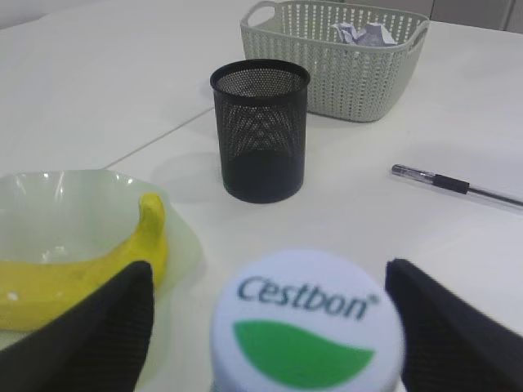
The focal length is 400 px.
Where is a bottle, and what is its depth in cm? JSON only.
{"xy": [304, 322], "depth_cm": 6.5}
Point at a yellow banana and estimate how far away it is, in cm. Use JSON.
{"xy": [37, 291], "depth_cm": 24.7}
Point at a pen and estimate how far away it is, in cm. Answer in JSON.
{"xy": [442, 181], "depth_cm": 36.9}
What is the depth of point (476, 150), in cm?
41.9
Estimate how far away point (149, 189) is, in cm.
30.8
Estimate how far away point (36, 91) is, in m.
0.547
